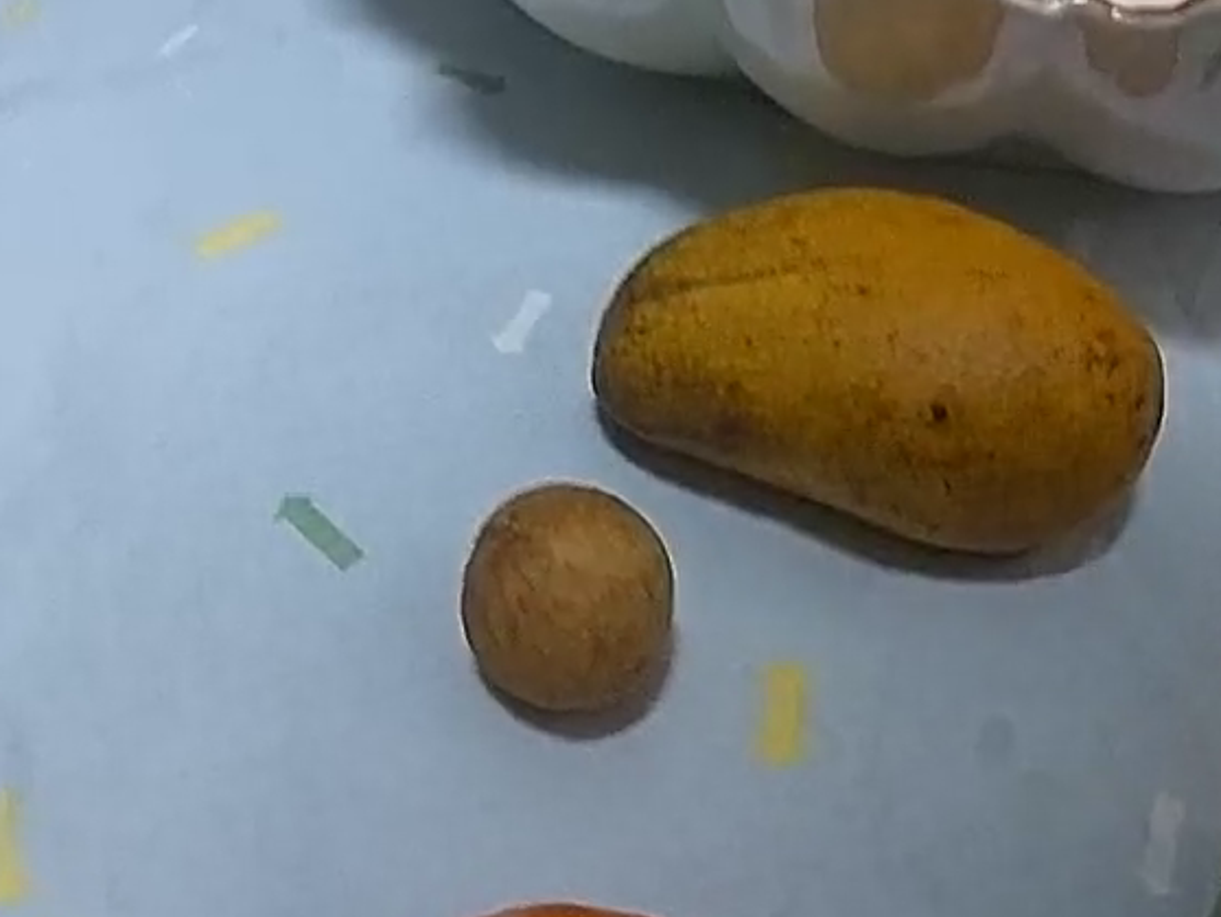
Operator: For this image, determine the depth of the small brownish round fruit at pixel (570, 576).
Robot: Roughly 149 mm.
Operator: Estimate the small brownish round fruit at pixel (570, 576)'s real width, not how big it looks in the image.
Robot: Roughly 24 mm.
Operator: what is distance of the cloth at pixel (36, 318) to the camera
Robot: Roughly 211 mm.
Operator: Report the point-to-point distance between the small brownish round fruit at pixel (570, 576) and the cloth at pixel (36, 318).
Robot: Roughly 115 mm.
